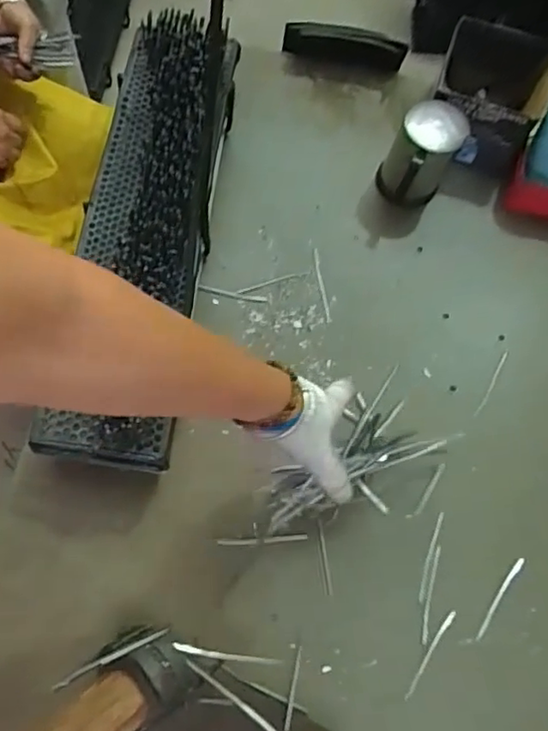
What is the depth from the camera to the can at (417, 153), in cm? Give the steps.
Edges: (449, 103), (393, 203)
True span parallel to the image plane ~ 15.0 cm
Span in pixels = sqrt((449 - 393)**2 + (203 - 103)**2) = 115 px
Focal length ~ 610 px
Distance = focal length * true span / span in pixels = 610 * 15.0 / 115 = 79.6 cm
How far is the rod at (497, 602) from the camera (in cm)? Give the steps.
Edges: (522, 557), (475, 640)
True span parallel to the image plane ~ 10.5 cm
Span in pixels = sqrt((522 - 475)**2 + (640 - 557)**2) = 95 px
Distance = focal length * true span / span in pixels = 610 * 10.5 / 95 = 67.4 cm
